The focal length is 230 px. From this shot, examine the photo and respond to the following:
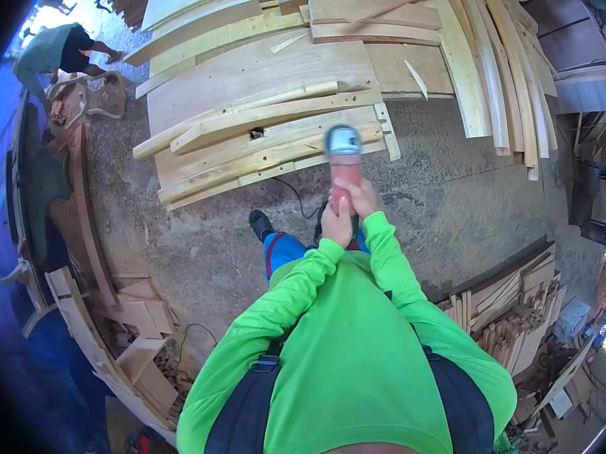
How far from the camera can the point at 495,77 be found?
40.8 centimetres

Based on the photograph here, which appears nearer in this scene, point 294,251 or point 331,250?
point 331,250

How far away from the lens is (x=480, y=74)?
18.73 inches

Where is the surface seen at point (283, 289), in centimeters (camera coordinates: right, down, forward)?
(-3.8, 12.1, 43.8)

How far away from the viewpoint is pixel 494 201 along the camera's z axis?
1.288 m

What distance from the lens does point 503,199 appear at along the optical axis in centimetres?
127.0

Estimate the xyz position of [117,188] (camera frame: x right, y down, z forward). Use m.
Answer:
(-1.578, -0.303, 1.479)

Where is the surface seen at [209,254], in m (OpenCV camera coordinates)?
(-0.645, 0.191, 1.502)

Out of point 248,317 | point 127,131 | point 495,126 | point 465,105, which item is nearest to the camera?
point 248,317

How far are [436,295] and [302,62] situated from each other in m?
1.752

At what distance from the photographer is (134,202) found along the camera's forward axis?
1.483m

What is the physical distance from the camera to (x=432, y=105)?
117.9 cm

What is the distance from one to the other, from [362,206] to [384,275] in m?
0.151

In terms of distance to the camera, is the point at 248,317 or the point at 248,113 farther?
the point at 248,113

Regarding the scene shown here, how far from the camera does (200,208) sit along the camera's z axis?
1476 millimetres

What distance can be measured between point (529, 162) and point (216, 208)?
1.635 meters

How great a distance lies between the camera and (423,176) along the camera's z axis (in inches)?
50.84

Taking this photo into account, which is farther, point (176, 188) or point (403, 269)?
point (176, 188)

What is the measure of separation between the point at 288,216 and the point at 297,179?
0.230 m

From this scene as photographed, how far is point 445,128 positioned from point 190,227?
72.86 inches

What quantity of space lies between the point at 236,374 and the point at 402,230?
1341 mm

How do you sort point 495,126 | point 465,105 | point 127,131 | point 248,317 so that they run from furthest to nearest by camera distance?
point 127,131 > point 465,105 > point 495,126 > point 248,317

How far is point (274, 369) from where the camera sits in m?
0.275
